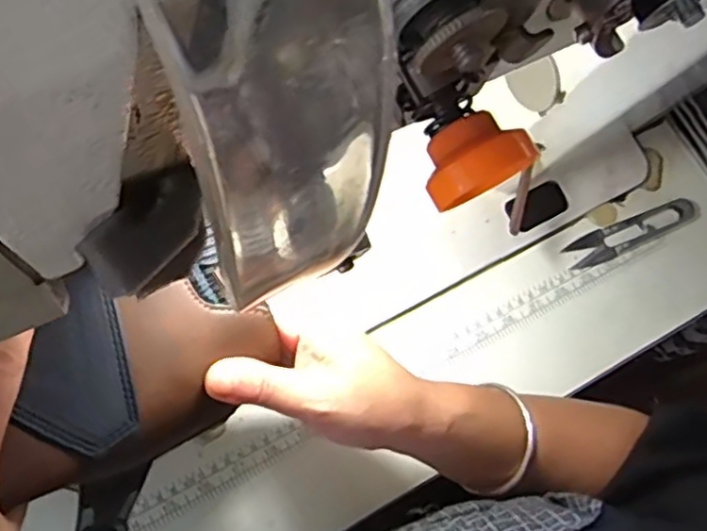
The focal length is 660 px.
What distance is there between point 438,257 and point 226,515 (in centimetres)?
24.7

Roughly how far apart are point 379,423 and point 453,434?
0.049 m

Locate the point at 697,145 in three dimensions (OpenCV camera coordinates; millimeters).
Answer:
(290, -101, 586)

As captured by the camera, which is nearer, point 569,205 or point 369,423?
point 369,423

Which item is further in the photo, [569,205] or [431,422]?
[569,205]

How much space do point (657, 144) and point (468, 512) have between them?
39.2 centimetres

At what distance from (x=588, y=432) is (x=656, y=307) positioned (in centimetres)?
18.6

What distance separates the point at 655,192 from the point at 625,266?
0.074 metres

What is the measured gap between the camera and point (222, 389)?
296 millimetres

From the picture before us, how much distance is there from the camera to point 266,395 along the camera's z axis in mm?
305

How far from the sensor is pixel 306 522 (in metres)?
0.445

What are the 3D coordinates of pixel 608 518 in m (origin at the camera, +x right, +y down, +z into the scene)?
(0.113, 0.113, 0.307)

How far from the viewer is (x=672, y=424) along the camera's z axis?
0.391m

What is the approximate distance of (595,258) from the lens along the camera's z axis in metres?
0.542

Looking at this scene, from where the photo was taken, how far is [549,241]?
1.782 feet

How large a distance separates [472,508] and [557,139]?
242 mm

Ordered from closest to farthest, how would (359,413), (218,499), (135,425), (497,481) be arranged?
(135,425) < (359,413) < (497,481) < (218,499)

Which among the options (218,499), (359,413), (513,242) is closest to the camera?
(359,413)

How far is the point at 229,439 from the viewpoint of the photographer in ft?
1.476

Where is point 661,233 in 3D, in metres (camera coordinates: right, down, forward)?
(0.247, -0.026, 0.556)

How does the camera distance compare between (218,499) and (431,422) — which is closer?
(431,422)

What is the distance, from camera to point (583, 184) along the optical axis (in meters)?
0.561

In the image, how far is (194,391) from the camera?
0.977 feet
